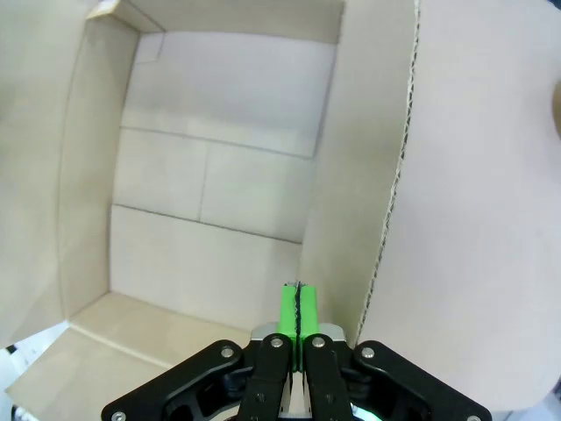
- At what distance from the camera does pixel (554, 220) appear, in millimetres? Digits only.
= 292
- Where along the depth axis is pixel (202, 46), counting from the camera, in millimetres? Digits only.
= 316
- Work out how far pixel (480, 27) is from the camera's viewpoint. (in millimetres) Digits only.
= 266
